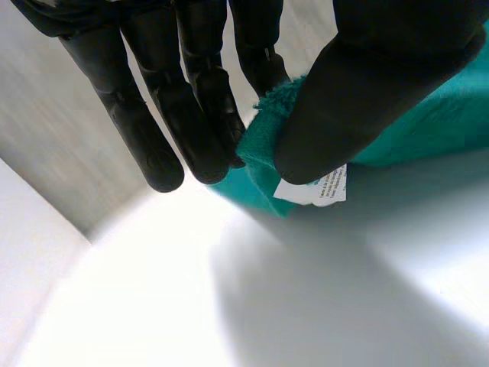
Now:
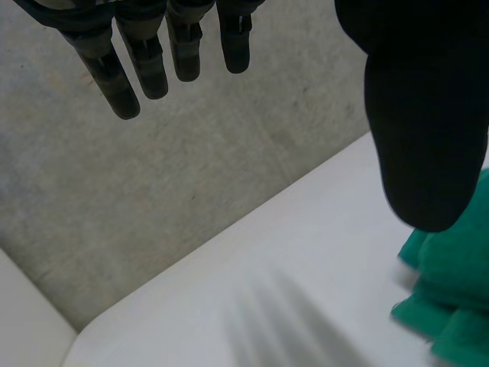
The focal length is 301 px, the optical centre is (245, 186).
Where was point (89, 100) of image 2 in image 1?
out of view
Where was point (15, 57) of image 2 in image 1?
out of view
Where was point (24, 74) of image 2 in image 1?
out of view
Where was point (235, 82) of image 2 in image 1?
out of view
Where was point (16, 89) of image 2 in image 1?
out of view
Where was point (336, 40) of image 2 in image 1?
out of view
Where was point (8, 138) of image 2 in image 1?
out of view
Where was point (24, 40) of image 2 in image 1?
out of view
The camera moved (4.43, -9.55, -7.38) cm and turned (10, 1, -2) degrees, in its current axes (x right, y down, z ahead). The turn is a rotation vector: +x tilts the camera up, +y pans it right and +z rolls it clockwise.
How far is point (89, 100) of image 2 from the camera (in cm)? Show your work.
In image 1: out of view, so can't triangulate
Estimated depth ~ 58.5 cm
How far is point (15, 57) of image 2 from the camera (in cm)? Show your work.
In image 1: out of view, so can't triangulate
Estimated depth ~ 54.9 cm
